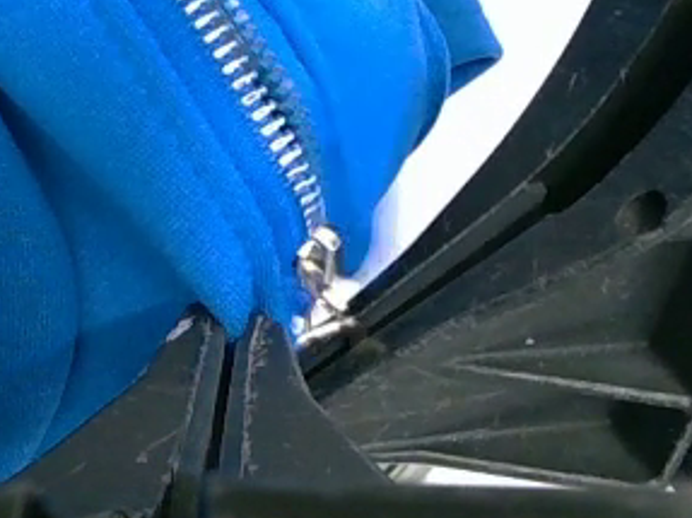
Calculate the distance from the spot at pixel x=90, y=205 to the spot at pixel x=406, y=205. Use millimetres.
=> Straight line: 217 mm.
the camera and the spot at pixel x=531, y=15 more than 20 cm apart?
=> yes
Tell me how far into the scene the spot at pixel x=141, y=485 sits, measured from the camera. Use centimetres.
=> It's about 8.0 cm away.
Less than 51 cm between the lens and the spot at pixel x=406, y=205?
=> yes
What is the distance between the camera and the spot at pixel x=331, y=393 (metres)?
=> Close to 0.172 m.
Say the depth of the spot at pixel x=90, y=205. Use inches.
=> The camera is 6.0 in from the spot at pixel x=90, y=205.
